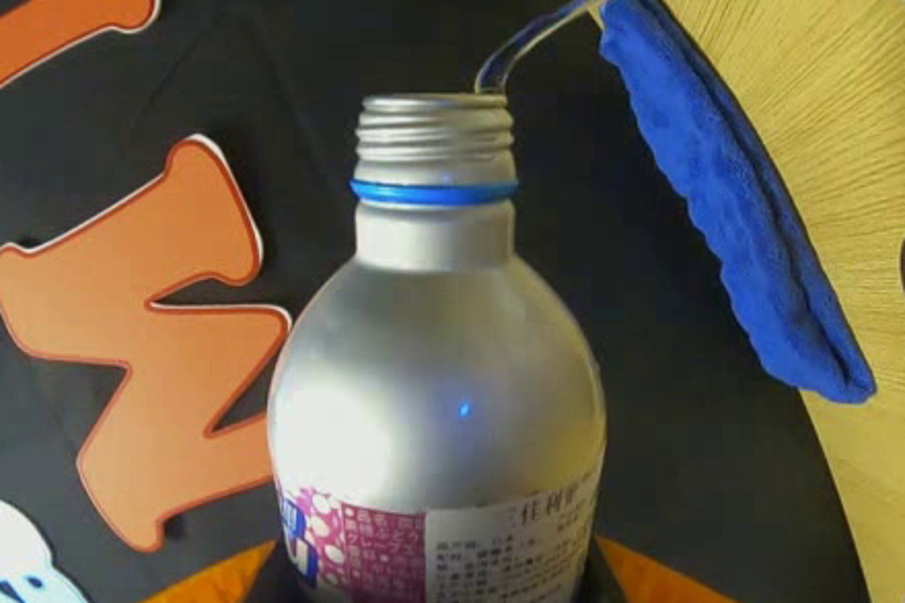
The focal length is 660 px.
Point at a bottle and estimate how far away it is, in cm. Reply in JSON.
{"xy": [439, 416], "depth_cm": 9.5}
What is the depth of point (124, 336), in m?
0.604
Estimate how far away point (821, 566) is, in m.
0.512
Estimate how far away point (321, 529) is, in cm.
10.4
